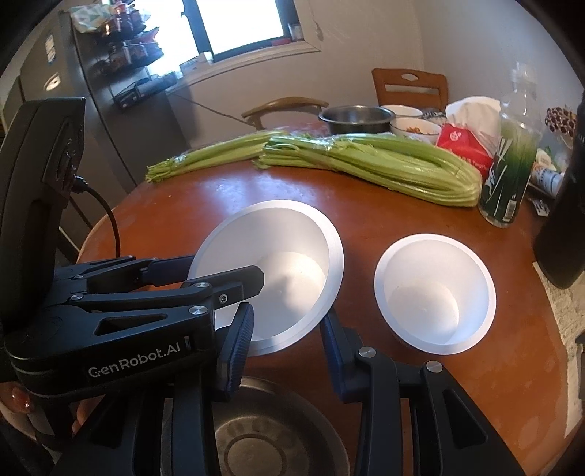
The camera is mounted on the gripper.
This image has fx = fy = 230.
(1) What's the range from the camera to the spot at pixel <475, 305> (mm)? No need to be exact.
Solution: 133 mm
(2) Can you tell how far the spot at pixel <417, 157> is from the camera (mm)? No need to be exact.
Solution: 264 mm
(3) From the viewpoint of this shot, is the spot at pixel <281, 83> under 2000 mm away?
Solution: yes
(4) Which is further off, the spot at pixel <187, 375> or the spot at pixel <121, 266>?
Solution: the spot at pixel <121, 266>
